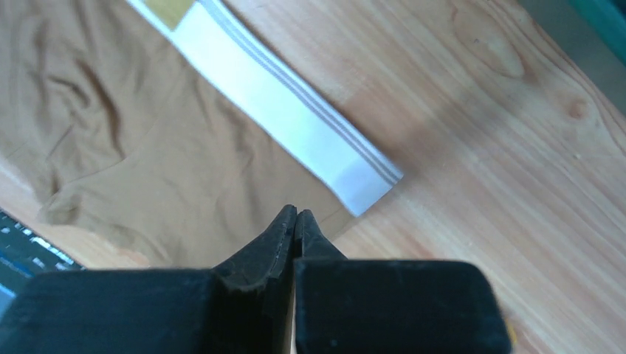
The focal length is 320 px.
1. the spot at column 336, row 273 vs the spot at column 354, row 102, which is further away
the spot at column 354, row 102
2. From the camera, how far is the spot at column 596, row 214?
0.170 m
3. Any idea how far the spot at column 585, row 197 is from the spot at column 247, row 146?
0.191 m
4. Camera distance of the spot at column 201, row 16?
0.168 m
